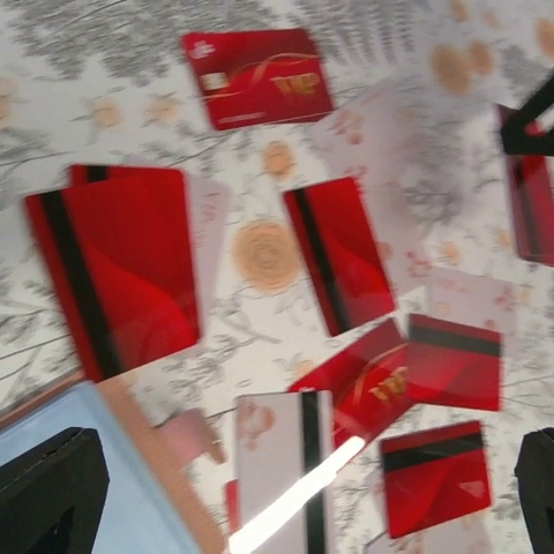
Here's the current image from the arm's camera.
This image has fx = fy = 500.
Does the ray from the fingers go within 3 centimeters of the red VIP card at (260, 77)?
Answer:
No
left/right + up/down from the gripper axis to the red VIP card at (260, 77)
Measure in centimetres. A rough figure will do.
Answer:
Left: 3 centimeters; up: 5 centimeters
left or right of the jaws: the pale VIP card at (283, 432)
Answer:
Left
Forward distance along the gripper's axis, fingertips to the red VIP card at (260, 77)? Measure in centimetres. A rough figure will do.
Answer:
23 centimeters
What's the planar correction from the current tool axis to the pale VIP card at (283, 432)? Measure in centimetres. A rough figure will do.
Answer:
Left: 1 centimeter / down: 11 centimeters
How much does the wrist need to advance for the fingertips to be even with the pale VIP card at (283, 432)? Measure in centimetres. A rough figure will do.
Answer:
13 centimeters
